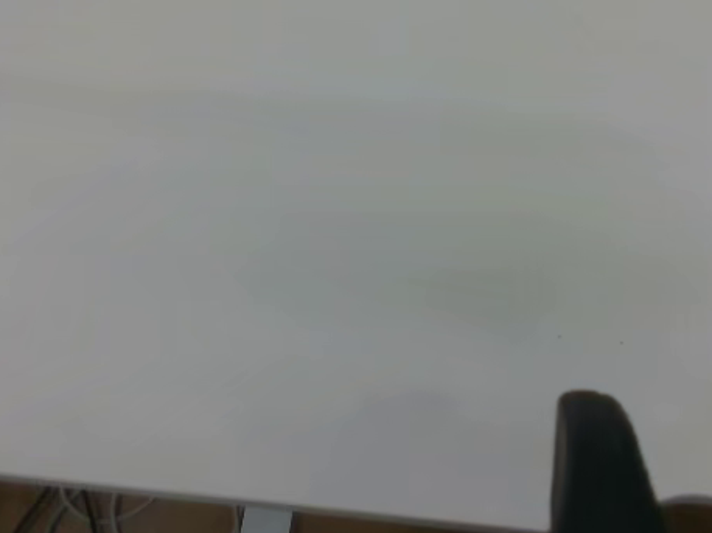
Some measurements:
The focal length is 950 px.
Operator: How far does the spot at pixel (589, 215) lie from the point of view of this shot?
Robot: It's roughly 52.2 centimetres from the lens.
Operator: From the viewpoint of this shot, is the spot at pixel (661, 440) under 100 centimetres away?
Robot: Yes.
Operator: The spot at pixel (142, 75): how much farther than the spot at pixel (631, 358)?
Robot: The spot at pixel (142, 75) is farther by 9.5 centimetres.
Operator: How far is the spot at pixel (434, 337) from me, looking through this camera?
Robot: I'd say 50.0 centimetres.
Operator: Along the viewing direction, how far away is the spot at pixel (126, 370)?
Robot: Depth: 50.6 centimetres.
Operator: Depth to the spot at pixel (112, 532), please.
Robot: I'd say 151.4 centimetres.
Operator: I'd like to know the distance between the spot at pixel (142, 75) and the spot at pixel (434, 337).
Robot: They're about 24.2 centimetres apart.
